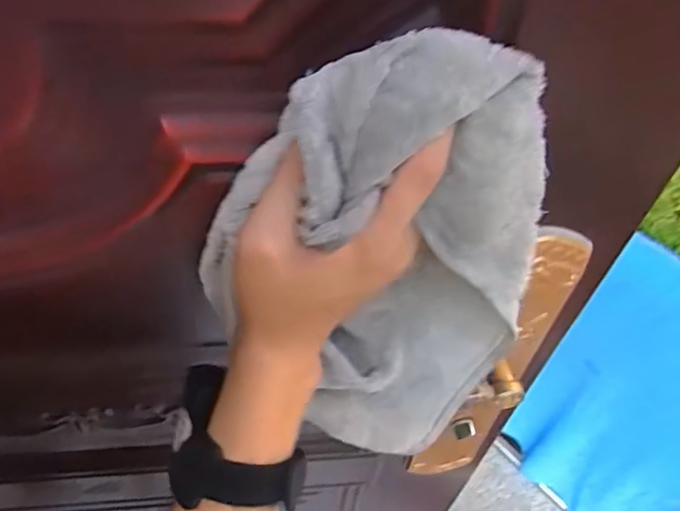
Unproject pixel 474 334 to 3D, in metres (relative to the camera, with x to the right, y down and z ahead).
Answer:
(0.091, 0.053, 0.398)

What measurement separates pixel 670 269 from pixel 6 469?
805 millimetres

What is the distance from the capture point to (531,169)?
0.872 feet

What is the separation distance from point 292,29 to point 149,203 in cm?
11.8

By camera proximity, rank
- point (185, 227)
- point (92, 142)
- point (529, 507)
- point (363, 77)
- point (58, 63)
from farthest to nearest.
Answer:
point (529, 507)
point (185, 227)
point (92, 142)
point (58, 63)
point (363, 77)

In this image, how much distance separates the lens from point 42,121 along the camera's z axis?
0.265 m

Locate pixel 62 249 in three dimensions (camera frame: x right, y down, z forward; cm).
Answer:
(-15.3, -0.3, 32.6)

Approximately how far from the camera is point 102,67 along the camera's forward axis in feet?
0.813

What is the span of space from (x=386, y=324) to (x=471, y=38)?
17.2 cm

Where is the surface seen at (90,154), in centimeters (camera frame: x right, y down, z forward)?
(-11.8, -4.8, 28.0)

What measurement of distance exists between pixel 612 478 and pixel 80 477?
0.897 m

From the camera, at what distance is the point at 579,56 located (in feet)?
1.762

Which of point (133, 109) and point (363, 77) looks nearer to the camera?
point (363, 77)

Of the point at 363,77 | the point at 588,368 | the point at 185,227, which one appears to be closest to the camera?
the point at 363,77

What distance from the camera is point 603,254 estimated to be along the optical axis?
33.17 inches

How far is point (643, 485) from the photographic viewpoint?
1002mm

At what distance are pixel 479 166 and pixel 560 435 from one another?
1.018 metres

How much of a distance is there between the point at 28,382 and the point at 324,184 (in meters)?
0.327

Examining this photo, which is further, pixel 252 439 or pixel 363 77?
pixel 252 439

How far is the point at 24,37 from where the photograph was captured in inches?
9.25

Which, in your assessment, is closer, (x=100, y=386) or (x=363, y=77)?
(x=363, y=77)

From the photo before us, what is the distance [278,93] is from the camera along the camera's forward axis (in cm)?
26.9

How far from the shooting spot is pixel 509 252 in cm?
29.5
